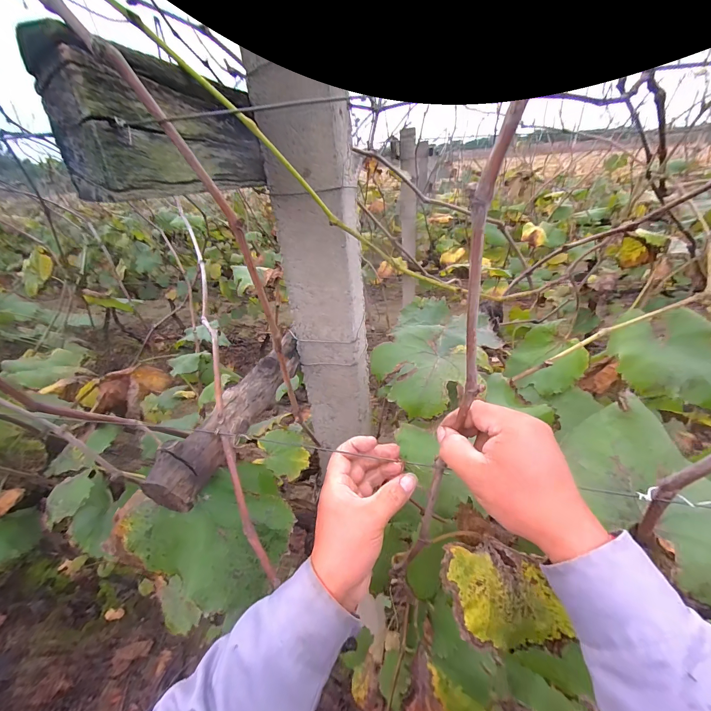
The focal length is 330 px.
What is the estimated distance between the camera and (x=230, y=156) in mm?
328

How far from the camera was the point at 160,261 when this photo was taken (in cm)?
233.4

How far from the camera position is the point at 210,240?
2075mm

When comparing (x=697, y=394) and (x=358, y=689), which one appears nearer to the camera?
(x=697, y=394)

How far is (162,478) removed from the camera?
308 mm

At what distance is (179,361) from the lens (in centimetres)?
81.4

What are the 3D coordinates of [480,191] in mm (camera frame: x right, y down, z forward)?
(72, -96, 192)

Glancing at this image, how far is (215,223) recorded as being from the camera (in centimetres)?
197.5

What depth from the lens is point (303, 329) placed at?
0.522 m

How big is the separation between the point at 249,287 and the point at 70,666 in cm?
154.9

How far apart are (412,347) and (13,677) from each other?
6.110 feet

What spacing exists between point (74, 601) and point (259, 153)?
189.8 cm

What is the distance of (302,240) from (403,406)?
0.260 metres

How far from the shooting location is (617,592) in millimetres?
210

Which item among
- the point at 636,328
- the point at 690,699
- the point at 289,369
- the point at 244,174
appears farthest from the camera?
the point at 636,328

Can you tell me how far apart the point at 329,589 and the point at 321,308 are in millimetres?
352

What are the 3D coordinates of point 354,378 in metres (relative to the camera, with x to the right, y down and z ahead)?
(-0.003, 0.039, 0.566)

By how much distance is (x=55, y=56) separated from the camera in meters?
0.175

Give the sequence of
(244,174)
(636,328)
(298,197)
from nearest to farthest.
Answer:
1. (244,174)
2. (298,197)
3. (636,328)

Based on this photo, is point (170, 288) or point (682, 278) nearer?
point (682, 278)

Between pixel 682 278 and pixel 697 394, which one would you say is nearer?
pixel 697 394

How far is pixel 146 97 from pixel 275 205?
0.721 ft

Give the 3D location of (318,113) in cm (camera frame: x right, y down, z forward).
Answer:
(-4.1, -26.3, 35.4)
